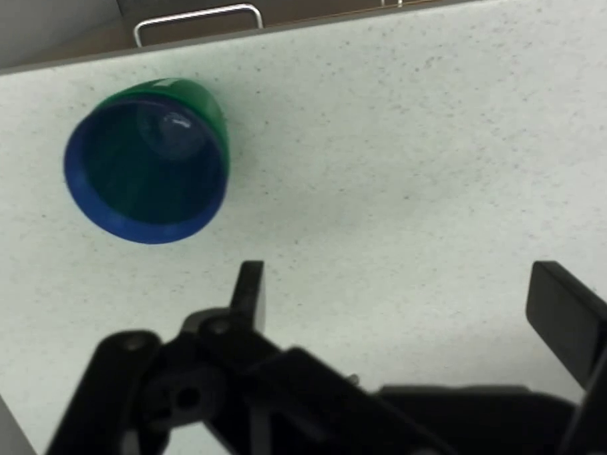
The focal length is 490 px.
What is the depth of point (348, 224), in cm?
37.0
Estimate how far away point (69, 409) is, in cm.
8.9
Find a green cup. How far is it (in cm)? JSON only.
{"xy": [199, 102], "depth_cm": 26.7}
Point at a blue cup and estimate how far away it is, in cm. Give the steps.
Position in the image: (96, 198)
Opposite edges: (133, 86), (162, 243)
Size in pixels = √((162 - 133)² + (243 - 86)²) = 160 px
True size ≈ 8.6 cm
Depth = focal length × true size / size in pixels = 490 × 8.6 / 160 = 26.3 cm
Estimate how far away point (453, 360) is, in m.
0.443
